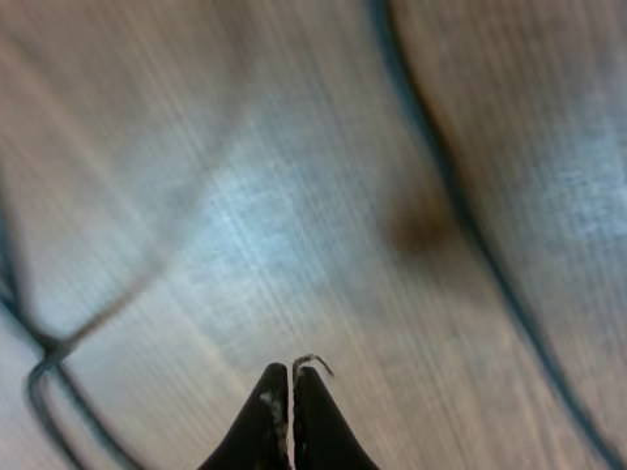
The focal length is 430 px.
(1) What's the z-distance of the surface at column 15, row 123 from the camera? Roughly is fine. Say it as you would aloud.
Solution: one hundred thirty-three millimetres
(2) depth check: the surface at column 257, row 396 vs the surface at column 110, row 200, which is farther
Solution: the surface at column 110, row 200
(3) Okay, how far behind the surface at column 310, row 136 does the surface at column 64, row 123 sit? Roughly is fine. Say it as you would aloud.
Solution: twenty-one millimetres
